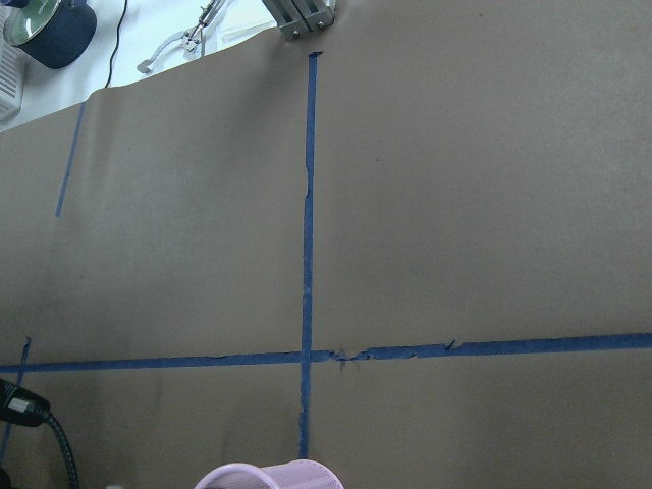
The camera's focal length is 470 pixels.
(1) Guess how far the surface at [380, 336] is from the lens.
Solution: The surface at [380, 336] sits about 39.9 cm away.
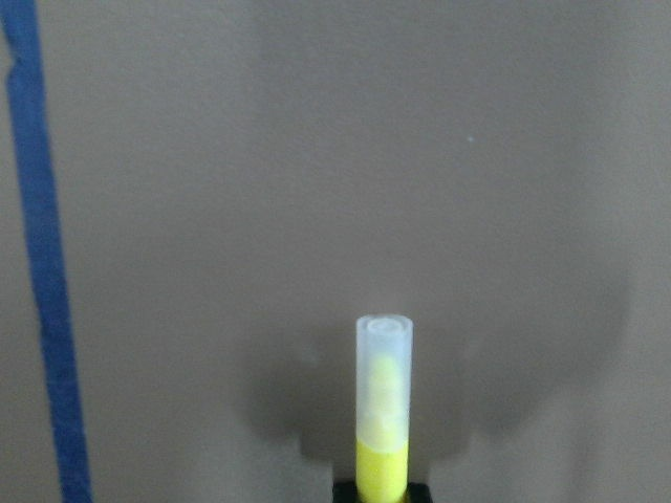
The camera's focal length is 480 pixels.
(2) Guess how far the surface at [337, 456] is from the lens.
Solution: The surface at [337, 456] sits about 15.5 cm away.
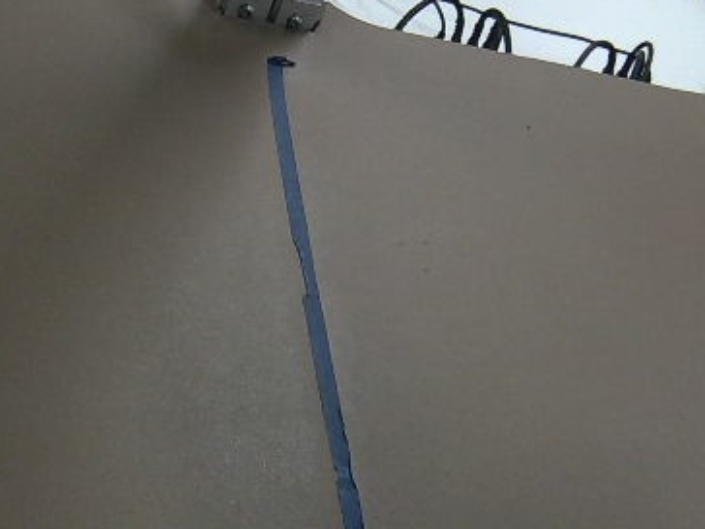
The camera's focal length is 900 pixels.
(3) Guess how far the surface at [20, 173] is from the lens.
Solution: The surface at [20, 173] sits about 44.7 cm away.
